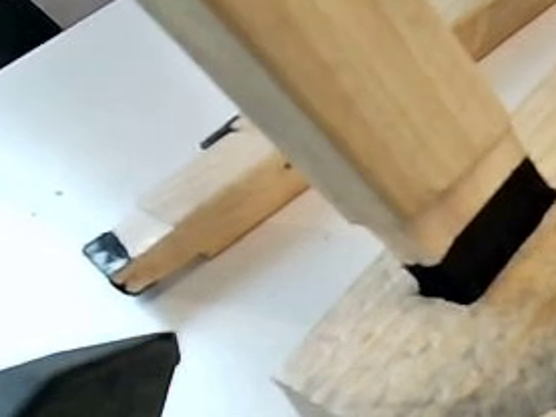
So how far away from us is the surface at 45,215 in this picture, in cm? 33 centimeters
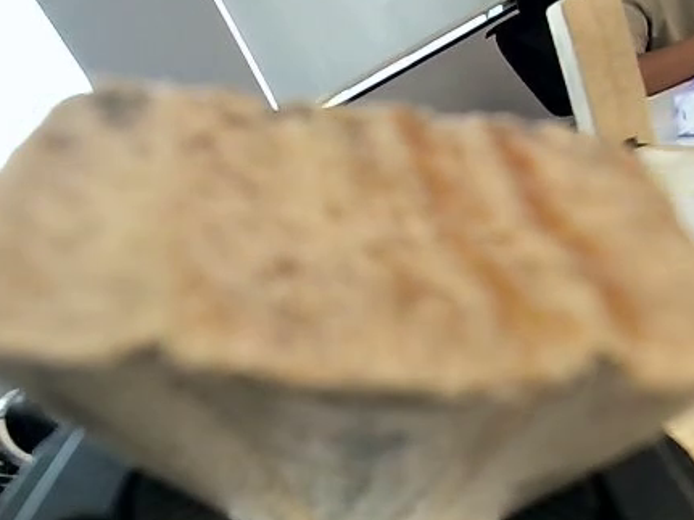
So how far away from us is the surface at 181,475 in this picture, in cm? 6 centimeters
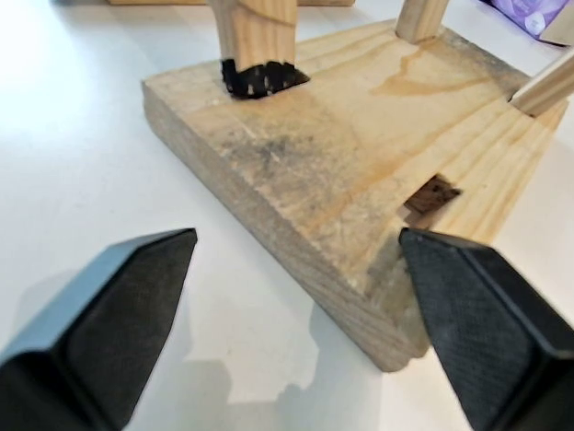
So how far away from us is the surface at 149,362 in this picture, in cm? 7 centimeters
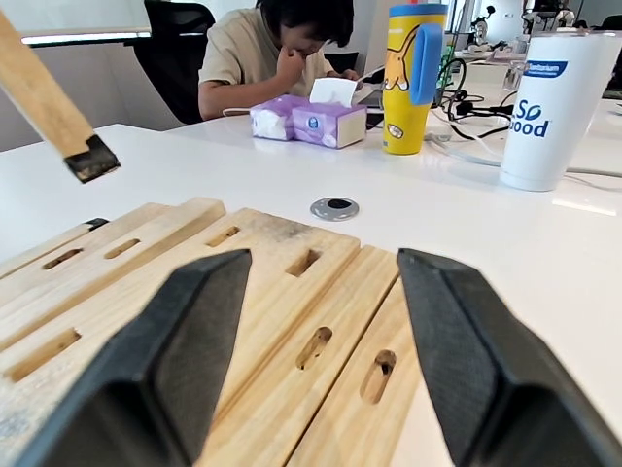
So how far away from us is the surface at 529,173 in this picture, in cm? 36 centimeters
